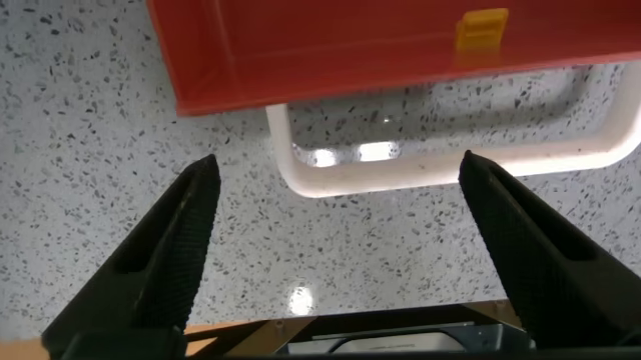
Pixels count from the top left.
**Question:** Let me check the distance from the spot at (236, 106) to the white loop handle near (440, 164). I need it in millimetres. Reply in plain English.
**Answer:** The distance of the spot at (236, 106) from the white loop handle near (440, 164) is about 91 millimeters.

**Question:** Tell me the distance between the camera and the white loop handle near (440, 164). I need it in millimetres. Reply in plain English.
**Answer:** The white loop handle near (440, 164) sits 137 millimeters from the camera.

**Question:** How far does the spot at (343, 327) lie from the point of view of this shot (millimetres)? Reply in plain English.
**Answer:** Looking through the camera, the spot at (343, 327) is about 309 millimeters away.

**Question:** I need to know: is the spot at (151, 186) nearer the camera than the spot at (562, 229) is?
**Answer:** Nope

**Question:** Of the two, the spot at (236, 106) and the spot at (503, 330), which one is farther back? Reply in plain English.
**Answer:** Measured from the camera, the farther of the spot at (236, 106) and the spot at (503, 330) is the spot at (503, 330).

**Question:** What is the depth value of the spot at (261, 92) (millimetres)? Reply in plain English.
**Answer:** The estimated depth of the spot at (261, 92) from the camera is 90 millimeters.

